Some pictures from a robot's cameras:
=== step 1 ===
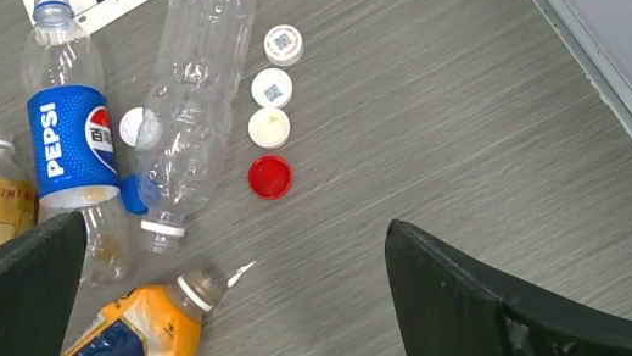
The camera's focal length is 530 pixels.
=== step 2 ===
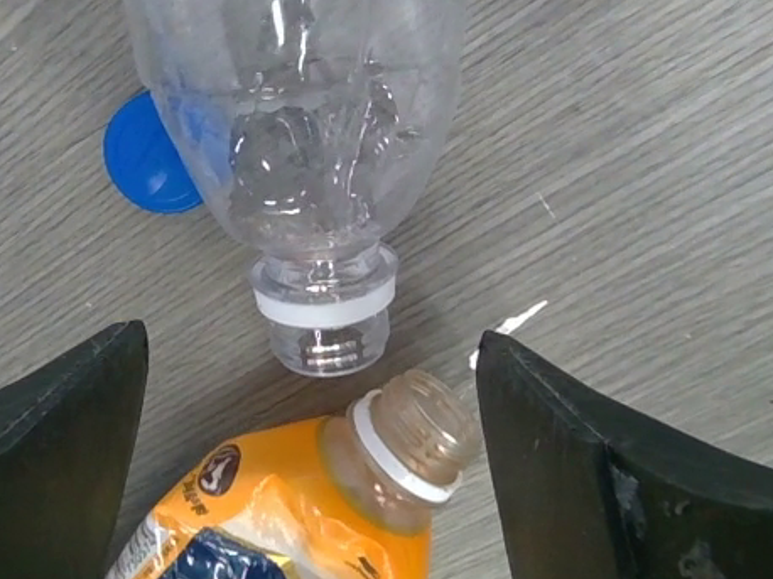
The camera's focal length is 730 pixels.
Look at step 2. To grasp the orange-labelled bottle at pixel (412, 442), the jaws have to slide right.
